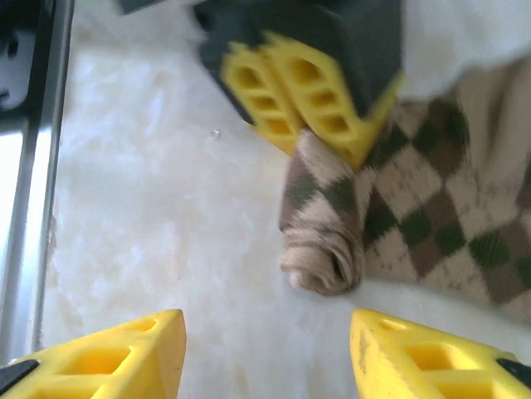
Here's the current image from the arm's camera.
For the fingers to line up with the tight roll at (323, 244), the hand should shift 2cm right.
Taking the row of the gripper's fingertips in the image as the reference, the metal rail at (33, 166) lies above it.
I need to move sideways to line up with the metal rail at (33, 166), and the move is 13cm left.
